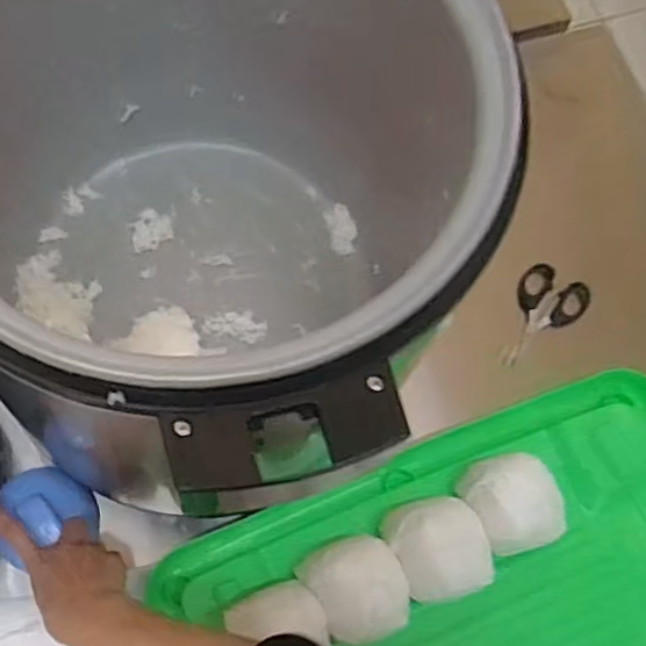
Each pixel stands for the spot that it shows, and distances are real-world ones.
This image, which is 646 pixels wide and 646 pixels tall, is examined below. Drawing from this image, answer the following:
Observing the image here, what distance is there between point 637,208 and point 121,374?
0.81 meters

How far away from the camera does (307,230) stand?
2.133 ft

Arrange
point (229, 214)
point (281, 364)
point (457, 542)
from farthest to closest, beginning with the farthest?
point (229, 214)
point (457, 542)
point (281, 364)

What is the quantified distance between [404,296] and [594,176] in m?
0.73

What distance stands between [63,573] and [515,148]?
40.2 cm

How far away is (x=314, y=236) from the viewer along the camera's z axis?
649 millimetres

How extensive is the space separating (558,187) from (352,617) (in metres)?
0.71

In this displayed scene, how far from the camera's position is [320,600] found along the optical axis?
0.56 metres

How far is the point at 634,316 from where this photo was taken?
99.4 cm

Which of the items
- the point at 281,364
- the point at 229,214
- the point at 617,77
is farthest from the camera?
the point at 617,77

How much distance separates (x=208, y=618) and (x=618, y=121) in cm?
78.9

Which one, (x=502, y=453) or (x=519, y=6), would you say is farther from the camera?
(x=519, y=6)

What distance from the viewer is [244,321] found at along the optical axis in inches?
23.07

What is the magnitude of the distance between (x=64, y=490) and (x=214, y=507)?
6.16 inches

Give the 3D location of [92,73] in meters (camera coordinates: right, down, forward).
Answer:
(-0.187, -0.191, 0.591)

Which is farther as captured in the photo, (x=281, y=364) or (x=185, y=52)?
(x=185, y=52)

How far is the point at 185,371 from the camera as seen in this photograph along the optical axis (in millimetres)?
364

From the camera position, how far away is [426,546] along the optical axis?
584 mm

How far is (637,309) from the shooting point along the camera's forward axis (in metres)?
0.99

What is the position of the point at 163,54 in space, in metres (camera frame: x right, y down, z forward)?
(-0.131, -0.204, 0.598)

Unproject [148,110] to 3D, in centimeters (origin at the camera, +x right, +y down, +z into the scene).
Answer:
(-15.3, -17.2, 63.1)

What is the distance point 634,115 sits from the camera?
98.7 centimetres

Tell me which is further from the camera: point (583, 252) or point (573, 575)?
point (583, 252)
